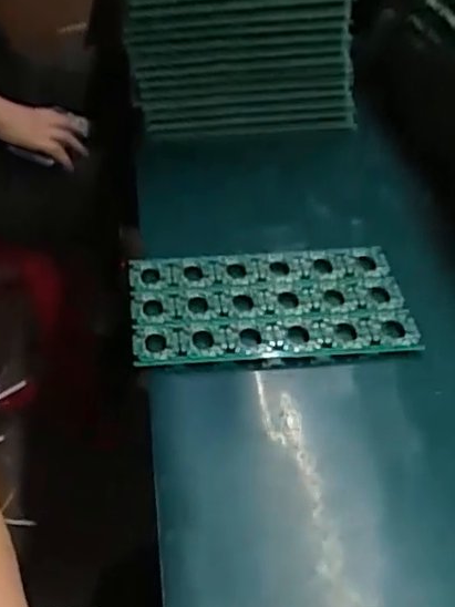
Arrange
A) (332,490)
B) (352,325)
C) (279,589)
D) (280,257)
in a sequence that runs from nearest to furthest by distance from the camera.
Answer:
(279,589), (332,490), (352,325), (280,257)

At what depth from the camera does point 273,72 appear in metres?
0.770

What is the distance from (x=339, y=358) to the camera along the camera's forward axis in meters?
0.496

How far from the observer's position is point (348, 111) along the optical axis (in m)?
0.774

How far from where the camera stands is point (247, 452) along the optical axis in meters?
0.423

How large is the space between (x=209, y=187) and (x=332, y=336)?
31.8 centimetres

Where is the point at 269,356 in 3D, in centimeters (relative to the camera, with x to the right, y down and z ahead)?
(2.8, 4.0, 49.3)

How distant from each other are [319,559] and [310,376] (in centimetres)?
14.6

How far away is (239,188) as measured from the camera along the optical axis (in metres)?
0.769

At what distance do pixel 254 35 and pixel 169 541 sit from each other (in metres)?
0.545

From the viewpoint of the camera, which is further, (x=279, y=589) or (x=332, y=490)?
(x=332, y=490)

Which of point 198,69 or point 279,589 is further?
point 198,69

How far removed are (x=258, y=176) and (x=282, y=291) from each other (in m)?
0.246

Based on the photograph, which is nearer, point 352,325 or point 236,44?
point 352,325

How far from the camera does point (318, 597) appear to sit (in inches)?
13.85

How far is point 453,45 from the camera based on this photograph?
74.1 cm

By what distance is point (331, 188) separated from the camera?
2.351ft

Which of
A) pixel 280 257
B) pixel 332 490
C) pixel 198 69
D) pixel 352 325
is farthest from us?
pixel 198 69

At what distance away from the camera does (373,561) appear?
0.370 meters

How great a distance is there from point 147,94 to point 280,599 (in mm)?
538

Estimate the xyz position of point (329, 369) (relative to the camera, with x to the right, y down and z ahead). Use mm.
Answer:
(69, 49, 487)

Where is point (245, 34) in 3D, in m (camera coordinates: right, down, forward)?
(0.011, -0.252, 0.741)

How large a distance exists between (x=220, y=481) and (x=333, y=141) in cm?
47.6
